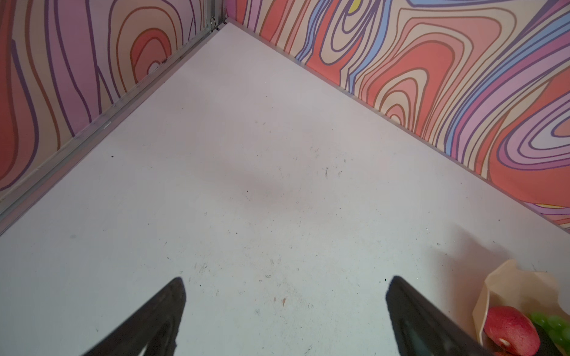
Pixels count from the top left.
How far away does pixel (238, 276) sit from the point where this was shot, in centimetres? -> Approximately 26.0 cm.
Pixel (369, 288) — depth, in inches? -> Approximately 12.1 in.
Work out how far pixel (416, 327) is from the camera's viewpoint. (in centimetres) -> Approximately 7.1 cm.
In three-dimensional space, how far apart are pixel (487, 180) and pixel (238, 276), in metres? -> Approximately 0.666 m.
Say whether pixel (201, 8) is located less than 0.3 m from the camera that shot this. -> No.
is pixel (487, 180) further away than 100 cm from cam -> No.
